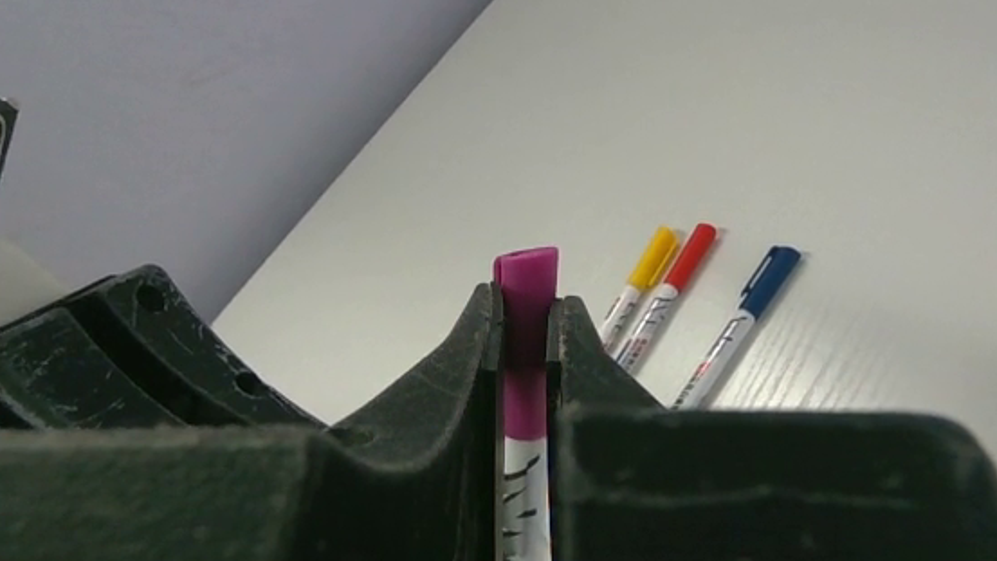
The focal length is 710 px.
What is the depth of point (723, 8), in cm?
53.7
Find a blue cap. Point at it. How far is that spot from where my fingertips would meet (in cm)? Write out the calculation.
Where the fingertips would meet: pixel (552, 302), depth ~ 14.9 cm
Blue cap: pixel (776, 267), depth ~ 35.6 cm
Forward = object depth - fingertip depth = 35.6 - 14.9 = 20.7 cm
Right of the fingertips ~ 10.8 cm
Down from the fingertips ~ 0.6 cm
Distance = sqrt(forward**2 + right**2 + down**2) = sqrt(20.7**2 + 10.8**2 + 0.6**2) = 23.4 cm
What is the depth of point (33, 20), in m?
0.561
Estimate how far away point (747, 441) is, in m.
0.034
